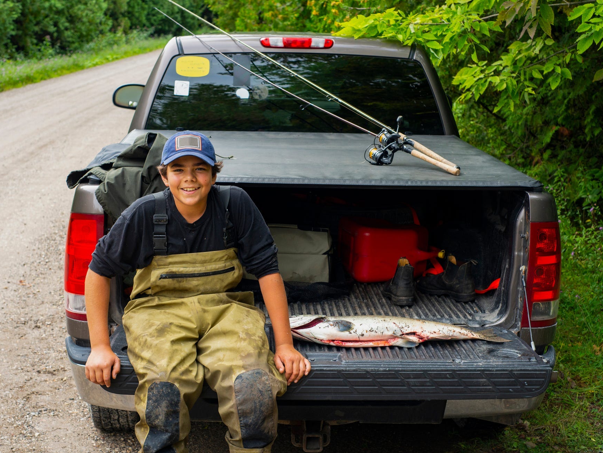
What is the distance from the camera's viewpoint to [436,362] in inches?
91.5

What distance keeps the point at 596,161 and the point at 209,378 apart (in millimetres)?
4640

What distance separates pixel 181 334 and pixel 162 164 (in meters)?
0.67

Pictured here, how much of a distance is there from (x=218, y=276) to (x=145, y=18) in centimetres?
4713

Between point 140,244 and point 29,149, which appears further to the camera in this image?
point 29,149

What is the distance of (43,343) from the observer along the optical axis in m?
4.21

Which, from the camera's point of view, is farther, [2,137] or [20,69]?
[20,69]

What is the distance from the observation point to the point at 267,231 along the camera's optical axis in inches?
103

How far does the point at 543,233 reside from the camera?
8.50ft

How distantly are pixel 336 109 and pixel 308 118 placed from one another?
0.20 m

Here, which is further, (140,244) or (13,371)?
(13,371)

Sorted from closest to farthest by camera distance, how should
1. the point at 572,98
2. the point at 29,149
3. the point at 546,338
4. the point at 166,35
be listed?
the point at 546,338 < the point at 572,98 < the point at 29,149 < the point at 166,35

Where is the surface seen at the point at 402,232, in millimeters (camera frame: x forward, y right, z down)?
(3396, 545, 30)

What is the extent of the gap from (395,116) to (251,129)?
3.11ft

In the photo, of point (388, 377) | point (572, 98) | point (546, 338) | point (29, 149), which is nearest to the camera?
point (388, 377)

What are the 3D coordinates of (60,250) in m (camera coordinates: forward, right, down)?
(6.09, -2.31, 0.23)

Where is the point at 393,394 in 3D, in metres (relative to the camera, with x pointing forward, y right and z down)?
(2.27, 0.33, 0.60)

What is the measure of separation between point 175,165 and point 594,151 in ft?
15.2

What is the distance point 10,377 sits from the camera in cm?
374

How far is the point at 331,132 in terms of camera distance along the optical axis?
163 inches

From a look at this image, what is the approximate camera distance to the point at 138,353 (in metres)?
2.34

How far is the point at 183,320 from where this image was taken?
2441mm

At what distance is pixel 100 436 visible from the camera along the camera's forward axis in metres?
3.21
